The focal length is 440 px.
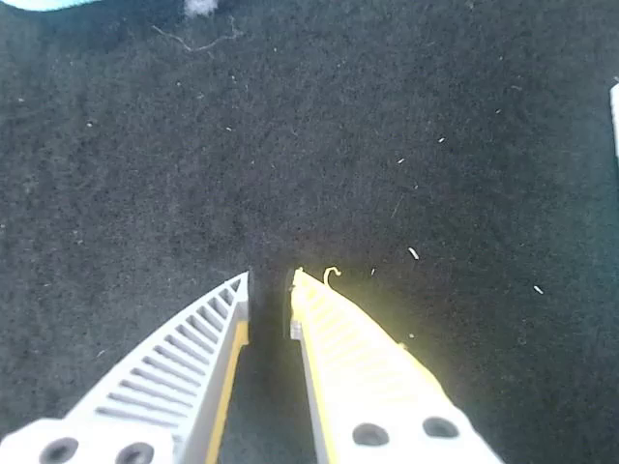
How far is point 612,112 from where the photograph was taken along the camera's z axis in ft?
0.47

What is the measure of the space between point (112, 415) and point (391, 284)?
83 millimetres

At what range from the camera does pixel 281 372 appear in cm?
13.3

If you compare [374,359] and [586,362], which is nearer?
[374,359]

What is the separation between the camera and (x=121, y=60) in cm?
16.1

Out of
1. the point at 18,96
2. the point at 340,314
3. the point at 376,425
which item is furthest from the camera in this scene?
the point at 18,96

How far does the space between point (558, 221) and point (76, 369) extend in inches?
6.25

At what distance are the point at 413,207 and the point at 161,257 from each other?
0.08 m

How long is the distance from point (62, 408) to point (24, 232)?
5.8cm

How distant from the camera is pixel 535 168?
0.464ft

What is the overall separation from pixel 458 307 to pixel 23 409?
136 millimetres

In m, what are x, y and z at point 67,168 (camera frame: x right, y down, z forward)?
(-0.078, -0.019, 0.149)

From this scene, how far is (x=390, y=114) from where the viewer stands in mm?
143

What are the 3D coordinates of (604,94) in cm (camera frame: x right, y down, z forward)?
(10.1, -4.3, 14.5)

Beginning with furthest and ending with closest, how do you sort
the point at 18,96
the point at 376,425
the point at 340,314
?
1. the point at 18,96
2. the point at 340,314
3. the point at 376,425

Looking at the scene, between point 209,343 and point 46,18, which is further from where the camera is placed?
point 46,18

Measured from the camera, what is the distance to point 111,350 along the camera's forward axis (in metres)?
0.14

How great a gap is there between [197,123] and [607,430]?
161 millimetres

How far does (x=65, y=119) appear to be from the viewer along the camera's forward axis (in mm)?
157

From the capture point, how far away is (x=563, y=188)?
14.2cm

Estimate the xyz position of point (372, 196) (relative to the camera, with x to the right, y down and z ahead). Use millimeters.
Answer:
(23, -9, 139)

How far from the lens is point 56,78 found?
0.16m

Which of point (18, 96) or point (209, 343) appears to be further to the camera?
point (18, 96)
